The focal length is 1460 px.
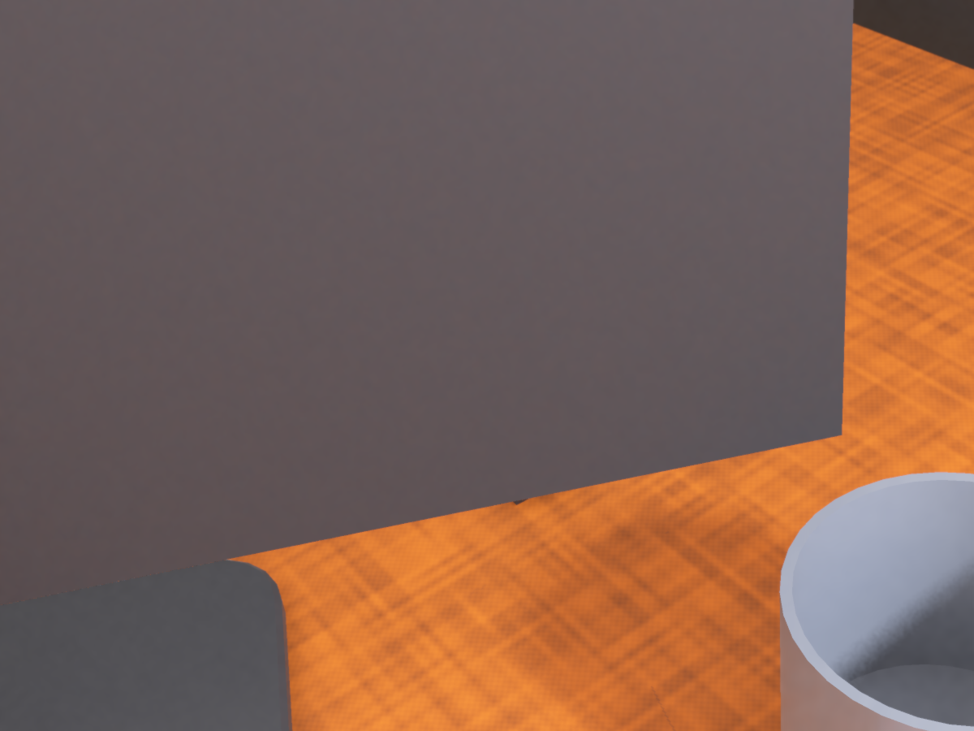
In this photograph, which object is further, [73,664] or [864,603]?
[73,664]

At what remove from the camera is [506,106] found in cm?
31.5

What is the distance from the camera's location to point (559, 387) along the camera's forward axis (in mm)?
363

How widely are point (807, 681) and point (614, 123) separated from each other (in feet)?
0.463

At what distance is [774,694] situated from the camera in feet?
1.431

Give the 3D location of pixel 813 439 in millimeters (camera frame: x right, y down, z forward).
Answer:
(86, 20, 387)

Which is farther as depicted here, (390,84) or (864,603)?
(864,603)

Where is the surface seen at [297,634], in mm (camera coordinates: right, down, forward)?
(-62, 88, 480)

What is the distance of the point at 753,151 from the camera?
33.1 centimetres

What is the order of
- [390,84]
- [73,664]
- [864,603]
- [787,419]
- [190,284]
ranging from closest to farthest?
[390,84]
[190,284]
[787,419]
[864,603]
[73,664]

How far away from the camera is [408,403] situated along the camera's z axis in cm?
35.9

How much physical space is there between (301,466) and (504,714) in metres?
0.123

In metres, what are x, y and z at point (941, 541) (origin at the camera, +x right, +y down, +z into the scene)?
(0.124, 0.048, 0.401)

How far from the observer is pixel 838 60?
1.050 ft

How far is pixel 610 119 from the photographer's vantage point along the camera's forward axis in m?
0.320

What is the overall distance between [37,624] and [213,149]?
23.6 centimetres

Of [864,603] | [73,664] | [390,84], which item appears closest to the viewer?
[390,84]

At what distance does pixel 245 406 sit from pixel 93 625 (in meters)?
0.165

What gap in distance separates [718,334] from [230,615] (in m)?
0.203

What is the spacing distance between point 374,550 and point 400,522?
0.126 m

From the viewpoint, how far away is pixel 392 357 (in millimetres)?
350

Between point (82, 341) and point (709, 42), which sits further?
point (82, 341)

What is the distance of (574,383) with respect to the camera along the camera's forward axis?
363 mm
